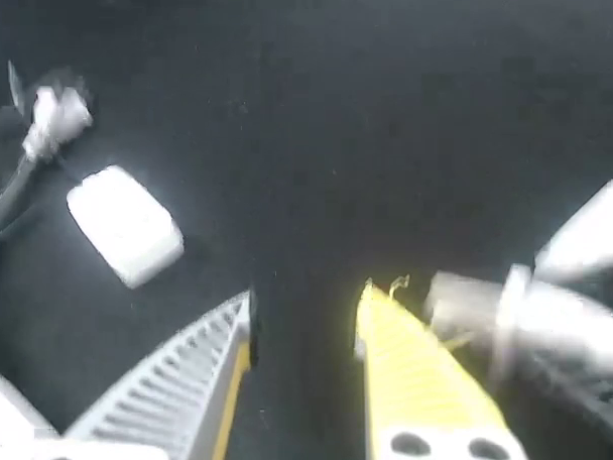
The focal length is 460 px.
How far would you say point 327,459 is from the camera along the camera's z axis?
0.17m

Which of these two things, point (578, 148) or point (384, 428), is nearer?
point (384, 428)

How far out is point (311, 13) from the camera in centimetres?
32.7

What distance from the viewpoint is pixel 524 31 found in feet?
1.02

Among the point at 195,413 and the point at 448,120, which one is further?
the point at 448,120

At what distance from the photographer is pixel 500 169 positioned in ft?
0.79

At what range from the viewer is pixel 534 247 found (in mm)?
213

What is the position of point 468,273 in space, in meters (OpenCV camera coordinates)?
(0.072, 0.019, 0.206)

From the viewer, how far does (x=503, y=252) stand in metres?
0.21

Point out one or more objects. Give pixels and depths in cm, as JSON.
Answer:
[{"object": "white outlet socket", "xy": [124, 223], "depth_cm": 19.8}, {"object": "loose plug", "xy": [51, 115], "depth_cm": 24.6}]

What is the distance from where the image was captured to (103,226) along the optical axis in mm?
198

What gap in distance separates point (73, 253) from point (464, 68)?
248mm

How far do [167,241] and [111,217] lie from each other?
2.9 cm

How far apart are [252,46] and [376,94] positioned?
93 mm

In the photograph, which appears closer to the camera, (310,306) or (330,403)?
(330,403)

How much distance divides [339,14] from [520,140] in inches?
6.20

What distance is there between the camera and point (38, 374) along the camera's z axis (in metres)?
0.18

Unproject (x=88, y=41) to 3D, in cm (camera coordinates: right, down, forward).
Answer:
(-15.0, -12.9, 31.3)
